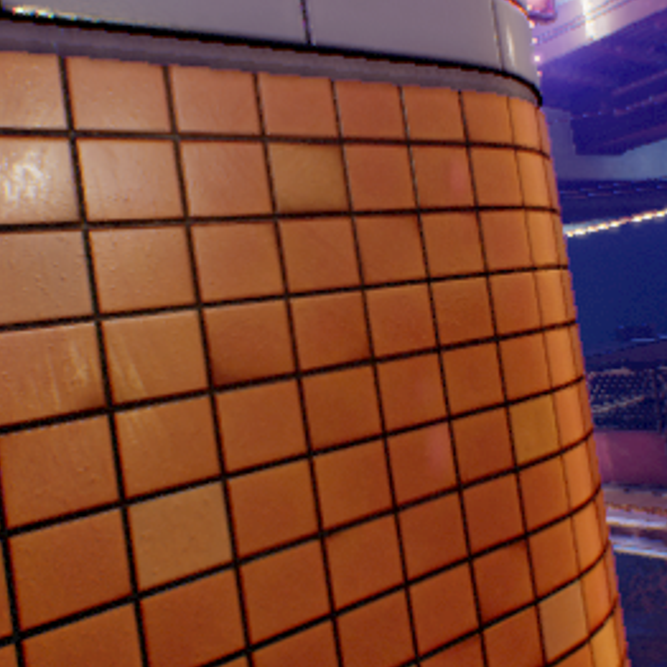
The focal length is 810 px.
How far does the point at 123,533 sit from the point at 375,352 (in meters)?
0.74

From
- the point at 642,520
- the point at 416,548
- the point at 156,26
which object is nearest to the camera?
the point at 156,26

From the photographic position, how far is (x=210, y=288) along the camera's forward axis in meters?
1.92

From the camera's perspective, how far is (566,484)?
2514mm

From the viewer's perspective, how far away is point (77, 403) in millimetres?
1759

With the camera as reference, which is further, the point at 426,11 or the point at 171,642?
the point at 426,11

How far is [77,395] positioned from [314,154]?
819 mm

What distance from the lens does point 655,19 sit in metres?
16.1

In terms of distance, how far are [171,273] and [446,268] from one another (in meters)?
0.80

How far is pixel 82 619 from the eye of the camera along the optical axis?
1.74 metres

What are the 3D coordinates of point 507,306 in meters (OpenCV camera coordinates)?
(0.54, -0.08, 2.41)

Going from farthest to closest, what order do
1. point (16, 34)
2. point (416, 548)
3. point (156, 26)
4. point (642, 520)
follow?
point (642, 520) > point (416, 548) > point (156, 26) > point (16, 34)

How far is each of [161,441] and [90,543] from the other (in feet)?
0.79

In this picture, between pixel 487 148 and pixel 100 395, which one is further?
pixel 487 148

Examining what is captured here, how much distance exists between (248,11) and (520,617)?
1809 mm

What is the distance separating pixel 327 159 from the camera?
211 cm

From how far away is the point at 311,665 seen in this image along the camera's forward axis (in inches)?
78.3

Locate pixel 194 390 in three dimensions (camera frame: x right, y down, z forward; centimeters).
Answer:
(-29, 12, 189)

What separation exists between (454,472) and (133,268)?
1017 mm

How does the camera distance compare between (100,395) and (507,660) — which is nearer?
(100,395)

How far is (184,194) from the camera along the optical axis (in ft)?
6.26

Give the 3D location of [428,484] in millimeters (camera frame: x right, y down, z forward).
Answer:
(270, 404, 2205)

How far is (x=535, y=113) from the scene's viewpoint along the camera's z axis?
2674 mm
